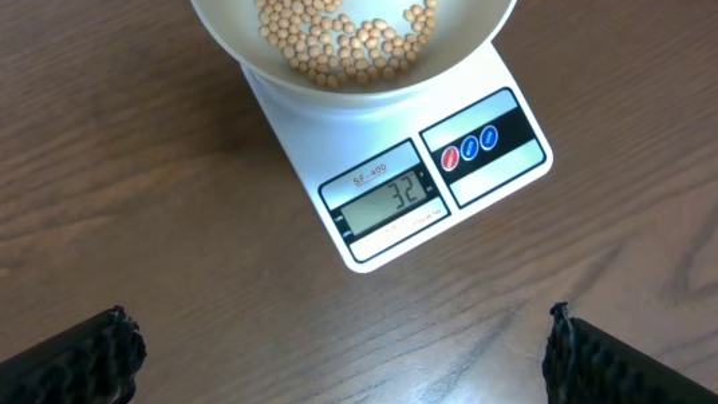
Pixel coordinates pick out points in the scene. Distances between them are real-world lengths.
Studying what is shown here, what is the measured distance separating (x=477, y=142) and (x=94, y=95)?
262 mm

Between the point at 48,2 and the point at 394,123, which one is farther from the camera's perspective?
the point at 48,2

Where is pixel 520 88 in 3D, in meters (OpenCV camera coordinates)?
(0.112, -0.079, 0.303)

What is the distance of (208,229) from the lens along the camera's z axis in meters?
0.28

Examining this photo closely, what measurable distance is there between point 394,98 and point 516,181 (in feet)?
0.39

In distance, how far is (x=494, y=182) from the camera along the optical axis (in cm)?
27.9

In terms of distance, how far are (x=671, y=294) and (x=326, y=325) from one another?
0.23 m

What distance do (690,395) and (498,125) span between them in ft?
0.76

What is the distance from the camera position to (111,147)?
28.9cm

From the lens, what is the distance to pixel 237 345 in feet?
0.91

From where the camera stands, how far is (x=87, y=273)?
10.96 inches

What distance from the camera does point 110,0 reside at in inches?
11.88

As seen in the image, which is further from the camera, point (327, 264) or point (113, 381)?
point (327, 264)

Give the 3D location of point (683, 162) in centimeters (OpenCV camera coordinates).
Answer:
(22.2, -2.7, 30.1)

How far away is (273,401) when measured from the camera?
273mm

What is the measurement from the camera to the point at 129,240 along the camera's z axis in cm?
28.2

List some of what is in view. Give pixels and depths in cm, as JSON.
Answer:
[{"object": "scale", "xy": [296, 115], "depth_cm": 27.2}]

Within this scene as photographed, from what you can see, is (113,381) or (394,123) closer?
(113,381)
